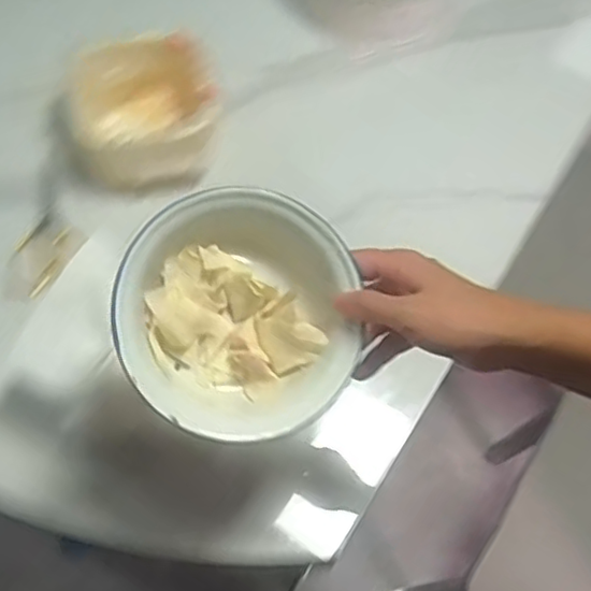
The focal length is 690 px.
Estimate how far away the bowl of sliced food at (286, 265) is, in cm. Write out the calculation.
Edges: (235, 186), (235, 444)
Actual size ≈ 18.8 cm
Size in the image = 444 - 186 = 258 px
Depth = focal length · actual size / size in the image = 690 · 18.8 / 258 = 50.3 cm
